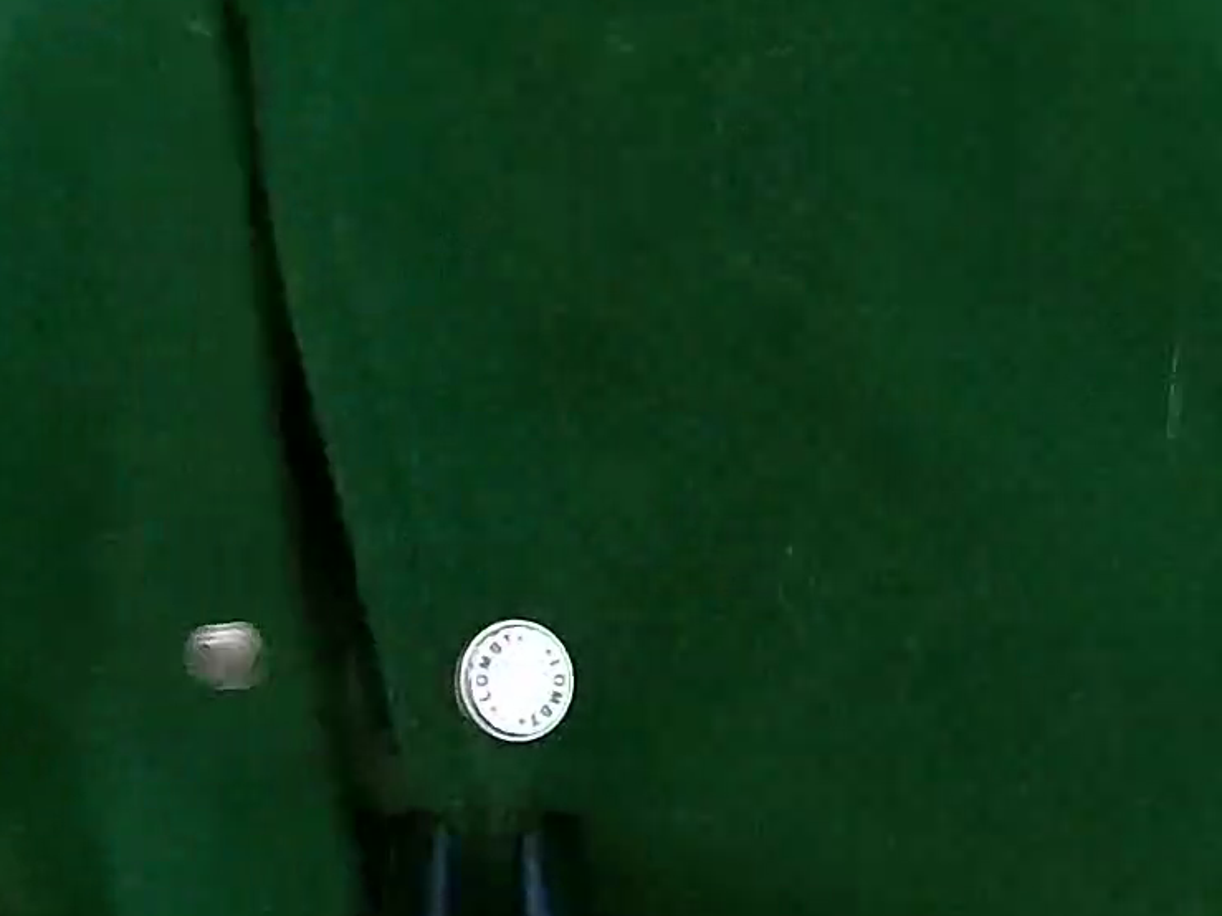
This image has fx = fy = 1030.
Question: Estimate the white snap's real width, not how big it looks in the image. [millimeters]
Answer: The white snap has a width of 13 mm.

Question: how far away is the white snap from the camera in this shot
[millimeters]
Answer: The white snap lies at roughly 108 mm from the camera.

